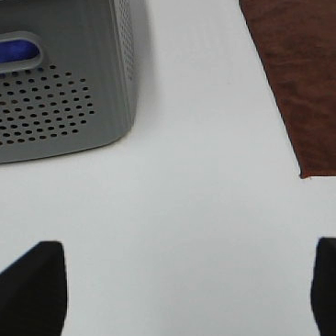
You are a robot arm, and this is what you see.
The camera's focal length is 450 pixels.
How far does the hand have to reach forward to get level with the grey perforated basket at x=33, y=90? approx. 285 millimeters
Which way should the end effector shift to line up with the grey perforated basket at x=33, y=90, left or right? left
